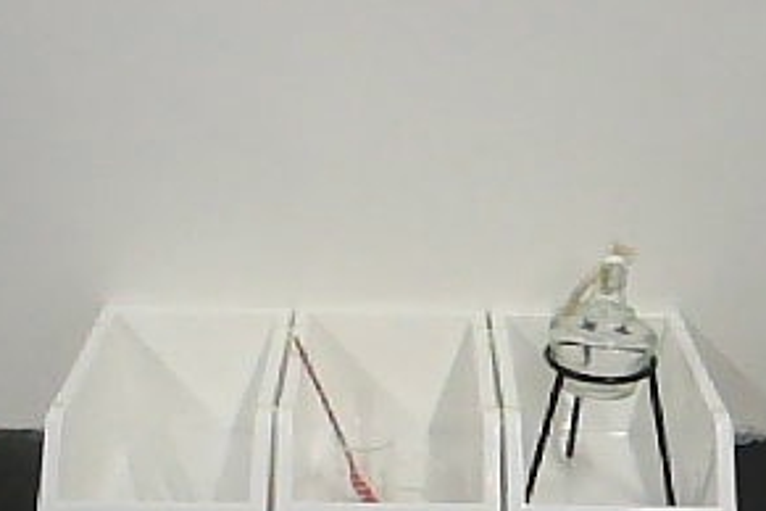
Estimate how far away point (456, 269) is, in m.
1.041
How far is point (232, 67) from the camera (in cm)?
97.8
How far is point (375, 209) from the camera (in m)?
1.025
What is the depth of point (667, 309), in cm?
104.4
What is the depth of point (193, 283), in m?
1.050
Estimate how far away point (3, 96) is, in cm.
98.9
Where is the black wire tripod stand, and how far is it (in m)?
(559, 372), 1.047 m
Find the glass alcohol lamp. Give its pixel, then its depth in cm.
(606, 356), 94.1 cm
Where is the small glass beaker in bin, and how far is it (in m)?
(367, 451), 1.044 m
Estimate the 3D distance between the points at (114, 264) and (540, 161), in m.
0.349
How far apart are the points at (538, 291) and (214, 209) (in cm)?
26.7
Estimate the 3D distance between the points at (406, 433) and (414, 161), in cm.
22.8
